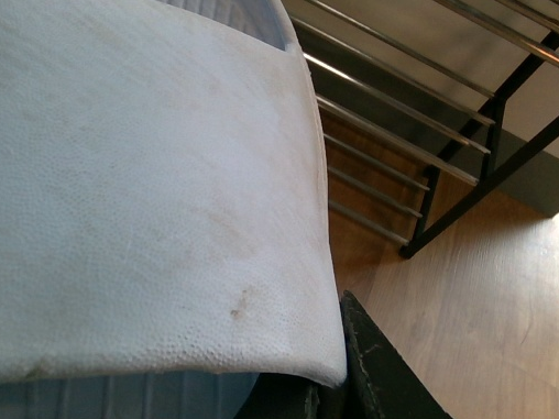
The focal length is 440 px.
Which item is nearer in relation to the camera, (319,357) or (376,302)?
(319,357)

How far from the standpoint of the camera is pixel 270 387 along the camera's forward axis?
6.5 centimetres

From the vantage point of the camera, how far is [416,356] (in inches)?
22.85

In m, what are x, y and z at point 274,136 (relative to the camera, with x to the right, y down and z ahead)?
(-0.001, -0.013, 0.081)

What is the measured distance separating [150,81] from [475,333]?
0.66 meters

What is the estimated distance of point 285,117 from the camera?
0.09 m

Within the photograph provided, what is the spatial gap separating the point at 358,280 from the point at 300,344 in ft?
1.84

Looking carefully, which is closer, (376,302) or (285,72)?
(285,72)

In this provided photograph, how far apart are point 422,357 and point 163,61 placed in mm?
594

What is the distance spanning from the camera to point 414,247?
2.057 feet

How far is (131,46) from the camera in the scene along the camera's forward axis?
0.232ft

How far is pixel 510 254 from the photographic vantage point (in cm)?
69.6

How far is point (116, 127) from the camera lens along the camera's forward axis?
0.211 feet

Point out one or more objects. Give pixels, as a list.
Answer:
- shoe rack (468, 125)

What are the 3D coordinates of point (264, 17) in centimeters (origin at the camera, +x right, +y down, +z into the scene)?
(-0.4, -4.9, 11.1)

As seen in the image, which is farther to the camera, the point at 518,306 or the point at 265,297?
the point at 518,306

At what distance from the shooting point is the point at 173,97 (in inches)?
2.74
